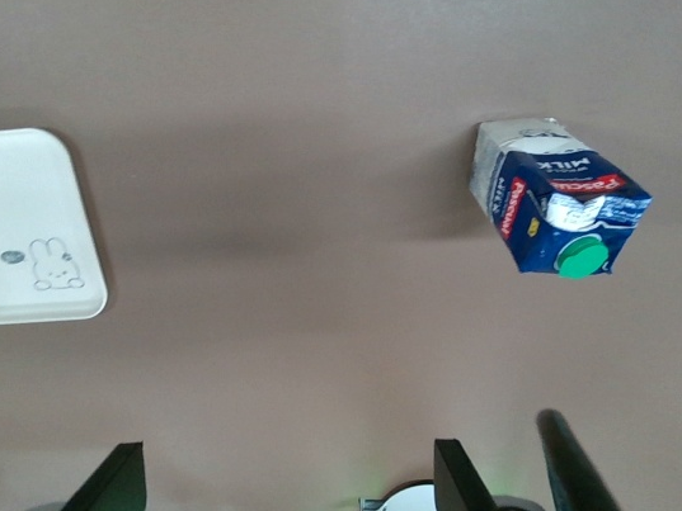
Operator: Next, the distance between the spot at <428, 127> and the milk near <554, 198>. In m, please. No need to be exact.
Robot: ~0.21 m
Operator: What's the depth of the spot at <338, 37> in this frame? In m, please. No need to be exact.
Robot: 0.47 m from the camera.
Operator: Q: distance between the spot at <432, 203> and the spot at <521, 13>? In m, please. No need to be exact.
Robot: About 0.19 m.
